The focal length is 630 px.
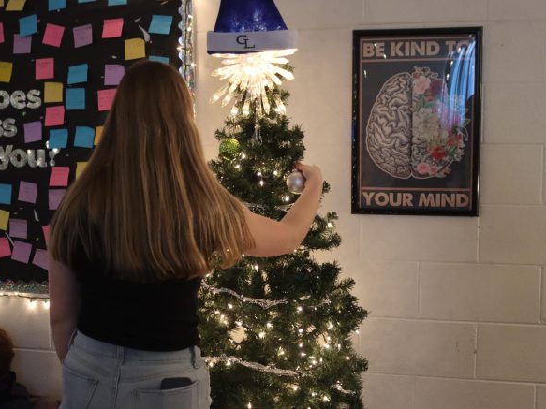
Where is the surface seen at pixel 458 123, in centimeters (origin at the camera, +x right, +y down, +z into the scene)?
(75, -33, 256)

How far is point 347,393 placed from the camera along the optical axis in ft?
6.92

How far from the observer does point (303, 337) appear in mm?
2121

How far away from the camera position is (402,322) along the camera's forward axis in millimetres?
2655

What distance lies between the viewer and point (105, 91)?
2.77 m

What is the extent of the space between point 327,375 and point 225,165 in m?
0.77

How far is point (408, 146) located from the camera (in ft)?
8.55

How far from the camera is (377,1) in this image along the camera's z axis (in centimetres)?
260

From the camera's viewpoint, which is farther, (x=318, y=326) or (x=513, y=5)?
(x=513, y=5)

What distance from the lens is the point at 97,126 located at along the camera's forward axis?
9.14 ft

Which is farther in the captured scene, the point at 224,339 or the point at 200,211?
the point at 224,339

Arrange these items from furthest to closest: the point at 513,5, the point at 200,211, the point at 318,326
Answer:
the point at 513,5
the point at 318,326
the point at 200,211

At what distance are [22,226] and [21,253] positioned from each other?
0.40 feet

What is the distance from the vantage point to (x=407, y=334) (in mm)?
2653

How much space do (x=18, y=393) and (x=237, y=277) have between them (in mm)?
1191

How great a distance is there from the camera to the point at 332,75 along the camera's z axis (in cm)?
266

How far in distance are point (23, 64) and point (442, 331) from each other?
218 cm

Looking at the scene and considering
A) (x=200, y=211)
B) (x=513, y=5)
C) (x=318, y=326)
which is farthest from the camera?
(x=513, y=5)

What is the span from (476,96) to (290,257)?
1058 mm

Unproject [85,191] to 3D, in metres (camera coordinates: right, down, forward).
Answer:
(-0.38, -0.03, 1.27)

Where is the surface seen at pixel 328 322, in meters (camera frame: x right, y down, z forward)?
(0.18, 0.39, 2.09)

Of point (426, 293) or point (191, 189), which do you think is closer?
point (191, 189)

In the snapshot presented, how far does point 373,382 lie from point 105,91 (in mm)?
1713
